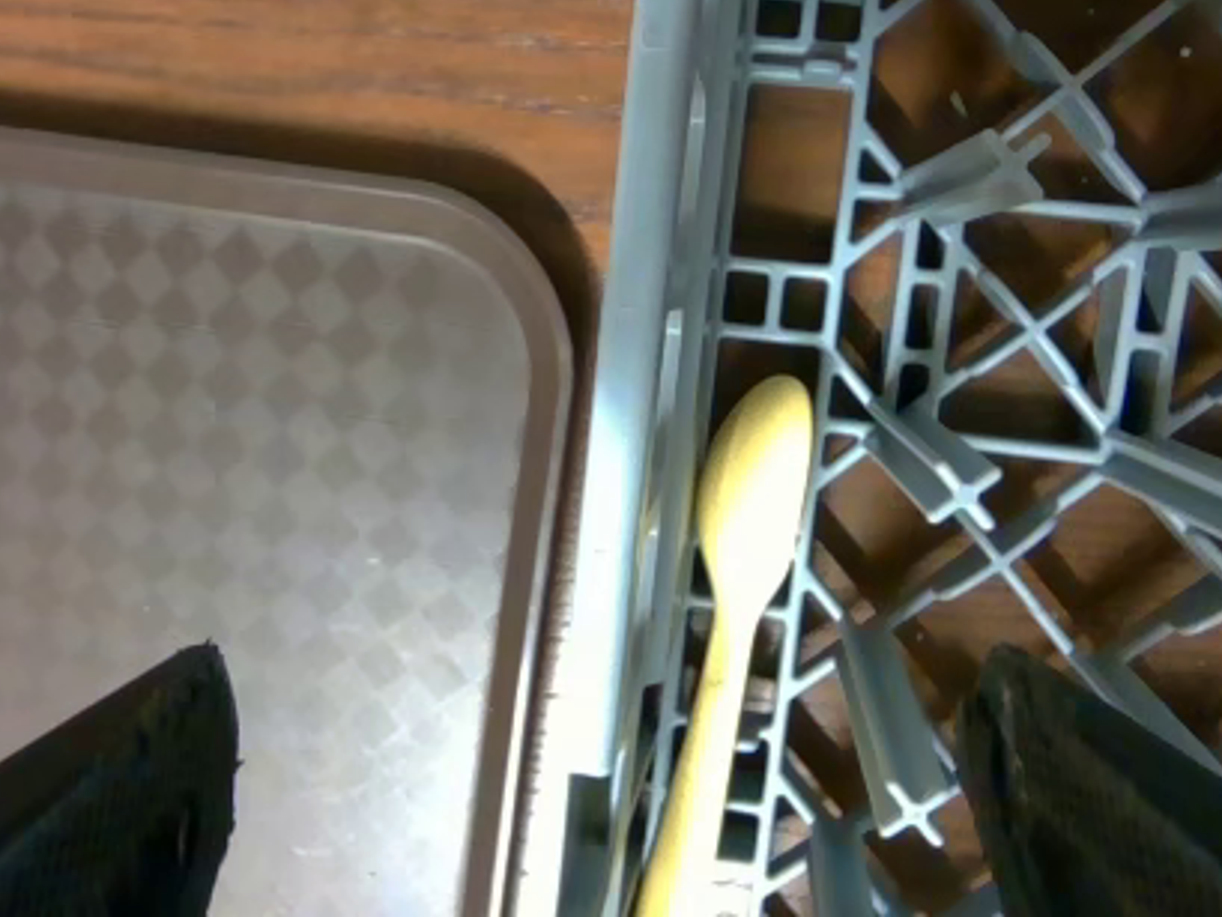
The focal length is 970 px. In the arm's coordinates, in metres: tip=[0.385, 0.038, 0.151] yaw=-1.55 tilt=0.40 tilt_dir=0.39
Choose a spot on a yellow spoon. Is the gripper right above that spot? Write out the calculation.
Yellow spoon: pixel (754, 482)
Spot straight below the gripper: (647, 568)
Offset right in the picture ≈ 0.017 m
Offset up in the picture ≈ 0.004 m
Picture right, in the arm's axes = (cos(yaw), sin(yaw)) = (cos(-1.55), sin(-1.55)) = (0.021, -1.000)
Picture up, in the arm's axes = (-sin(yaw), cos(yaw)) = (1.000, 0.021)
Move = offset right × picture right + offset up × picture up = 0.017 × (0.021, -1.000) + 0.004 × (1.000, 0.021) = (0.004, -0.017) m
New position = tip + move = (0.385, 0.038) + (0.004, -0.017) = (0.389, 0.021) m
Distance to move = √(0.004² + (-0.017)²) = 0.017 m
Lined up (within 0.02 m)? 0.017 < 0.02, so yes
